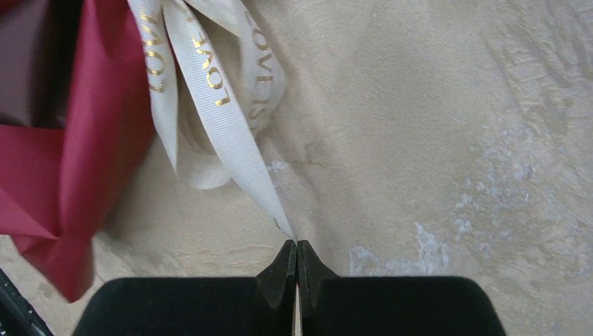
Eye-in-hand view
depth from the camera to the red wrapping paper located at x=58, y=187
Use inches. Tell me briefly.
It's about 5.8 in away.
